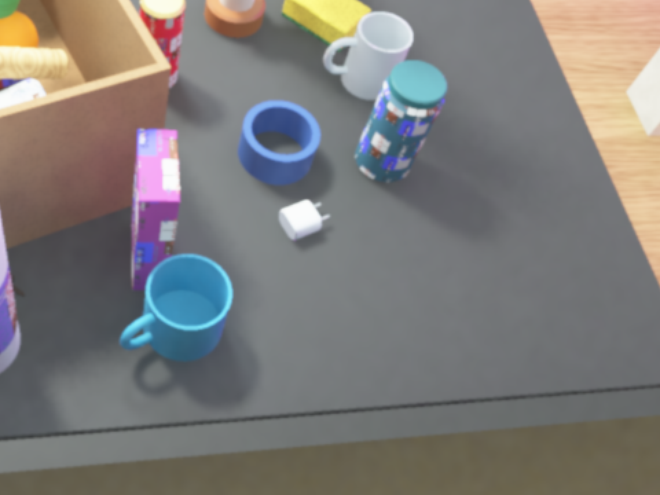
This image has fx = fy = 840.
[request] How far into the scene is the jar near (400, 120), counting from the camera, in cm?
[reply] 98.0 cm
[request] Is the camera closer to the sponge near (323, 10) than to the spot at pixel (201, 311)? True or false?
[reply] false
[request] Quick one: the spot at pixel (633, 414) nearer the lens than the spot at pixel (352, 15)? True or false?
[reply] true
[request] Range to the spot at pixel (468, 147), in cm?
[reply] 114.6 cm
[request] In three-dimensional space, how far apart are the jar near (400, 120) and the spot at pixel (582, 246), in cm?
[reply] 29.8 cm
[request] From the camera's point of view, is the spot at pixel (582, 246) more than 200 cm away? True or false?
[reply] false
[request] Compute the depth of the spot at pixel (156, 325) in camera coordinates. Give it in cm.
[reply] 84.2 cm
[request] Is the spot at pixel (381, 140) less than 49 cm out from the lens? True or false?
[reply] false
